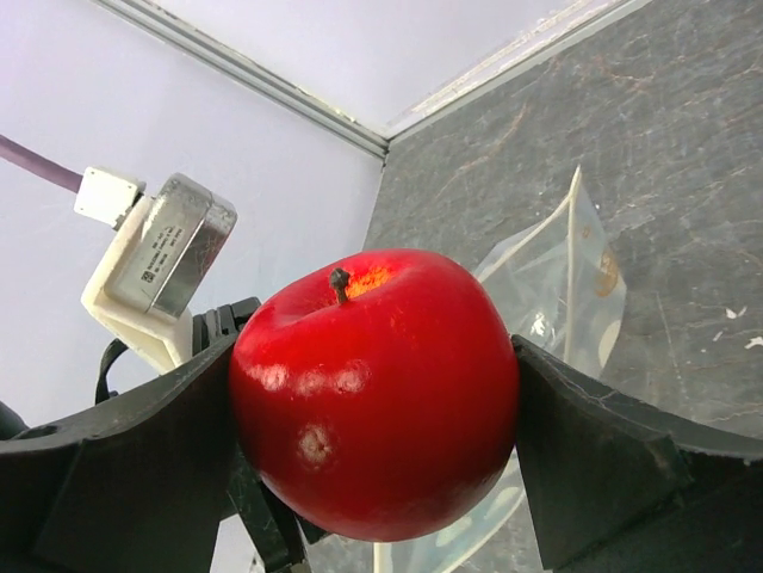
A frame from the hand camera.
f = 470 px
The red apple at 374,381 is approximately 7.0 cm in width.
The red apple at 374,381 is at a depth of 9.7 cm.
